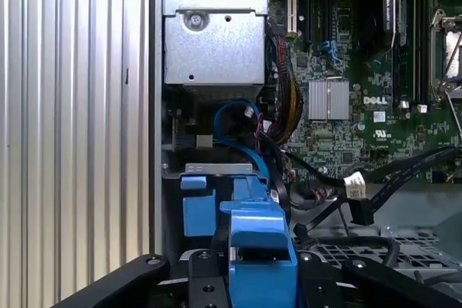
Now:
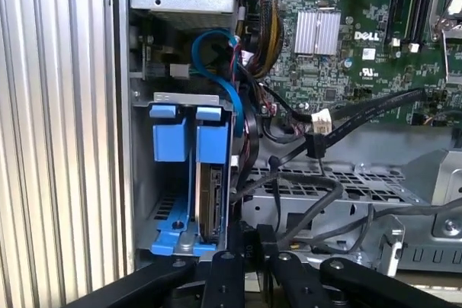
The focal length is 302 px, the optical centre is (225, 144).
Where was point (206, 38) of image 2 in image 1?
[228, 109]
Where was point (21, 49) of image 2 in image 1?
[38, 128]
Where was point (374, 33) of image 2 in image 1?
[382, 97]
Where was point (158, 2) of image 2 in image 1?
[191, 77]
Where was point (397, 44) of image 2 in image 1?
[406, 106]
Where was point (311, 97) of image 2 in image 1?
[328, 161]
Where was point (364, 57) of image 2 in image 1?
[375, 120]
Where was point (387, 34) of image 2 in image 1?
[394, 98]
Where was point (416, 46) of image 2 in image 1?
[424, 107]
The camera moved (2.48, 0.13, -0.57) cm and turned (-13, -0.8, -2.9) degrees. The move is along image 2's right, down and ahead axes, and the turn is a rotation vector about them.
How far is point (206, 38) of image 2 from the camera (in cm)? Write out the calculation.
In image 1: (228, 109)
Lens distortion: small
Corrected for the turn = (228, 109) rotated by (13, 0.8, 2.9) degrees = (236, 37)
Parallax in x = 236 - 206 = 30 px
Pixels from centre = 236 - 225 = 11 px
Depth = (focal length * move right - pixels from centre * move ahead) / parallax = (302 * 2.48 - 11 * (-0.57)) / 30 = (748.96 - (-6.27)) / 30 = 755.23 / 30 = 25.2 cm
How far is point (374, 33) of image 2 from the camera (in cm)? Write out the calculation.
In image 1: (382, 97)
Lens distortion: small
Corrected for the turn = (382, 97) rotated by (13, 0.8, 2.9) degrees = (401, 31)
Parallax in x = 401 - 374 = 27 px
Pixels from centre = 401 - 225 = 176 px
Depth = (focal length * move right - pixels from centre * move ahead) / parallax = (302 * 2.48 - 176 * (-0.57)) / 27 = (748.96 - (-100.32)) / 27 = 849.28 / 27 = 31.5 cm
